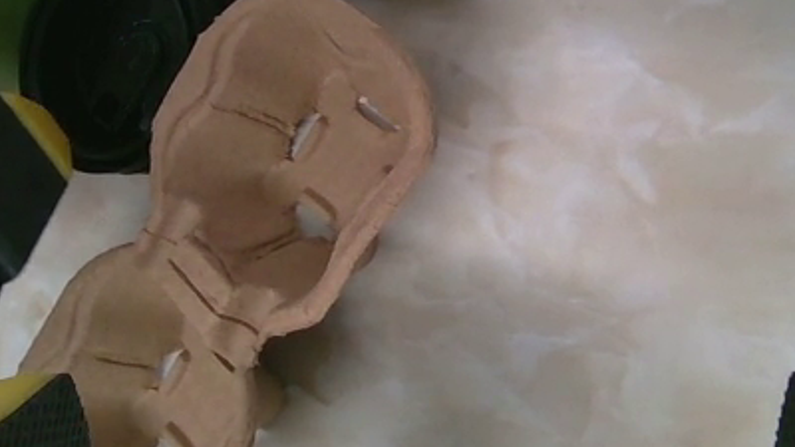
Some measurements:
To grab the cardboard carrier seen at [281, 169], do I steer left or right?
Left.
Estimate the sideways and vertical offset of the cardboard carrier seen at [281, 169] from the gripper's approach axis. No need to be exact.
2 in to the left / 3 in down.
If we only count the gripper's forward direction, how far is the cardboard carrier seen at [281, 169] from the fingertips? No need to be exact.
8 in.
